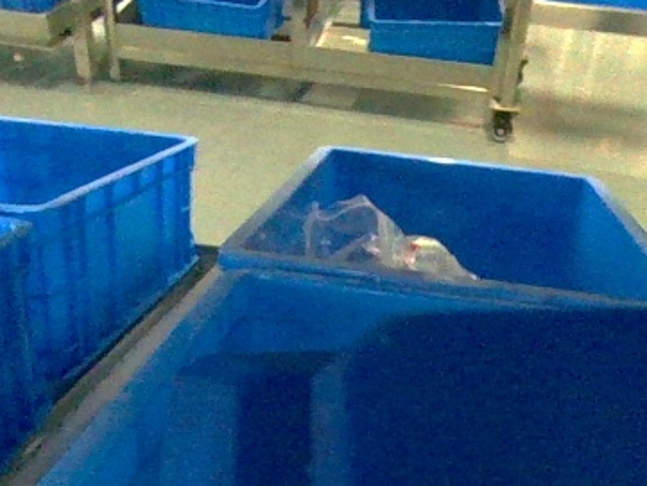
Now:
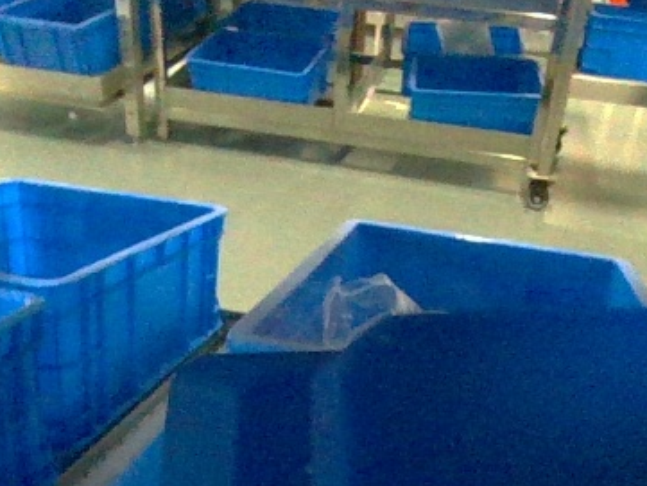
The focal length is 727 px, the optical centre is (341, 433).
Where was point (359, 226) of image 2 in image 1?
[333, 152]
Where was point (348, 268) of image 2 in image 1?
[325, 193]
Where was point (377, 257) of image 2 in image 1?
[353, 182]
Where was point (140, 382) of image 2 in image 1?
[124, 314]
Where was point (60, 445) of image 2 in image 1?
[51, 375]
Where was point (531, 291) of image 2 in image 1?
[505, 212]
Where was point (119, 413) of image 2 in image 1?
[104, 345]
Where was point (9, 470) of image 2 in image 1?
[6, 396]
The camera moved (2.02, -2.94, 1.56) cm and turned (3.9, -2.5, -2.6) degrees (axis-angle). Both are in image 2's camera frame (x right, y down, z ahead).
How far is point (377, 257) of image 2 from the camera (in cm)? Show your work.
Same point in image 1: (353, 182)
Lens distortion: small
Corrected for the turn = (353, 182) rotated by (-3.9, 2.5, 2.6) degrees = (394, 237)
Disparity in y = 237 - 257 = -20 px
Pixels from centre = 237 - 433 = -196 px
Depth = (focal length * move down - pixels from centre * move ahead) / disparity = (727 * (-2.94) - (-196) * 1.56) / (-20) = (-2137.38 - (-305.76)) / (-20) = -1831.62 / (-20) = 91.6 cm
